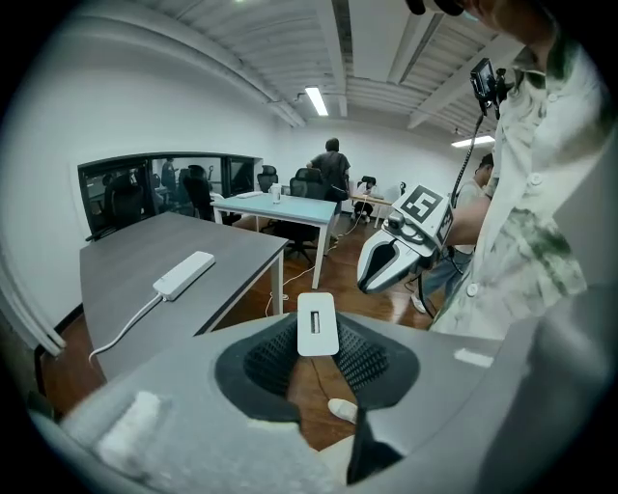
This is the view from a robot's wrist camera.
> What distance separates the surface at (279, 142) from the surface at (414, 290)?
Roughly 431 centimetres.
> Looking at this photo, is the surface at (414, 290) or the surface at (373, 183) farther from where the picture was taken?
Farther: the surface at (373, 183)
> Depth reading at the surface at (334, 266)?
About 171 centimetres.
